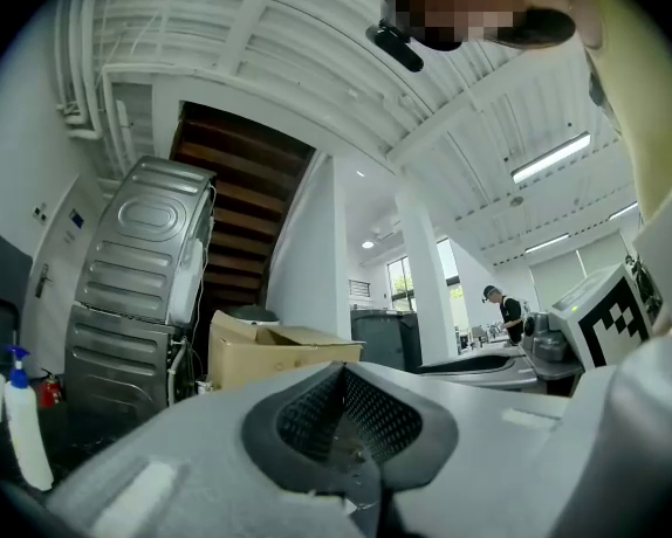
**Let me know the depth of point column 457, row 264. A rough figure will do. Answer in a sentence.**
I'd estimate 5.5 m.

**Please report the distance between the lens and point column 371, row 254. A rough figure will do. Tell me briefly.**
Somewhere near 6.8 m.

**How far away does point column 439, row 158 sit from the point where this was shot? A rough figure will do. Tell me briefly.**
Somewhere near 1.6 m.

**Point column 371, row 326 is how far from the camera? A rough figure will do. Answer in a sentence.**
I'd estimate 1.2 m.

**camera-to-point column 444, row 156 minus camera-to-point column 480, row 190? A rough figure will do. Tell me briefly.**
Something like -0.3 m.

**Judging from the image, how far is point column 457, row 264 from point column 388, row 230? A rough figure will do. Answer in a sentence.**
My estimate is 2.8 m.

